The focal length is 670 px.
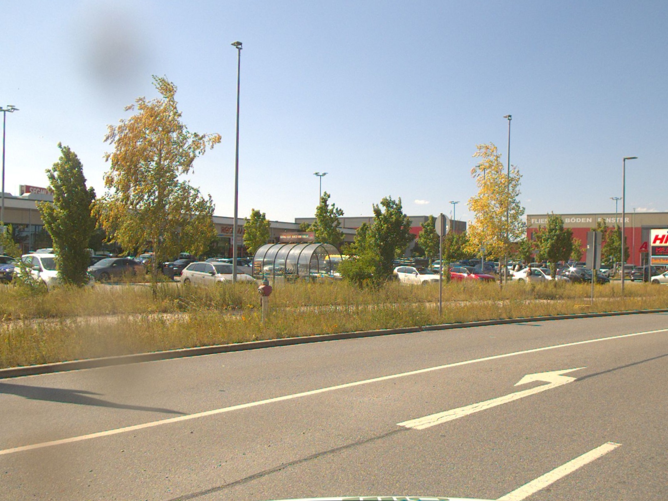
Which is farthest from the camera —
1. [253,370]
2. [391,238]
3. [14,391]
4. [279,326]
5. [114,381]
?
[391,238]

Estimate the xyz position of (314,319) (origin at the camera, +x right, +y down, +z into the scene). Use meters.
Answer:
(-0.42, 1.41, 14.53)

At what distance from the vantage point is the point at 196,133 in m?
19.8

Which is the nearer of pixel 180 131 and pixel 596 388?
pixel 596 388

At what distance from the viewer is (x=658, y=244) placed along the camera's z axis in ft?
175

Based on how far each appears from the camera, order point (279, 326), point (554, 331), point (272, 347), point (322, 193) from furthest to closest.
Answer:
point (322, 193)
point (554, 331)
point (279, 326)
point (272, 347)

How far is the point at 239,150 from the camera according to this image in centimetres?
2948

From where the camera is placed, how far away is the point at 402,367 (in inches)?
377

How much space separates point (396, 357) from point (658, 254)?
49.6 m

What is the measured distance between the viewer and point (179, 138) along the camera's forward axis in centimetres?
1995

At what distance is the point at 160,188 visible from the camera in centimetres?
1884

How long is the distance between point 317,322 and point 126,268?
29048mm

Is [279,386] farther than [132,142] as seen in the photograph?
No

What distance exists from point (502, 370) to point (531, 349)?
2607 millimetres

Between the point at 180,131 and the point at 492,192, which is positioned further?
the point at 492,192

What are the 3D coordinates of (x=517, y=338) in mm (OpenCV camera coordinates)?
(3703, 1690, 13470)

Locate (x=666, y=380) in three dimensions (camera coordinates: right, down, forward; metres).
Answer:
(4.34, 1.61, 8.64)

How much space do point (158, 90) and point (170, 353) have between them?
1121 centimetres

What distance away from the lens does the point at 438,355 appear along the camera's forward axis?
1072 cm

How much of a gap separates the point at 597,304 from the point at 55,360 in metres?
18.9

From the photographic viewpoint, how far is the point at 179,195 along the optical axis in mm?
20178

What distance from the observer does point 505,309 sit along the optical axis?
18.8m

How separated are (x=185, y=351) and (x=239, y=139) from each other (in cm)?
1972
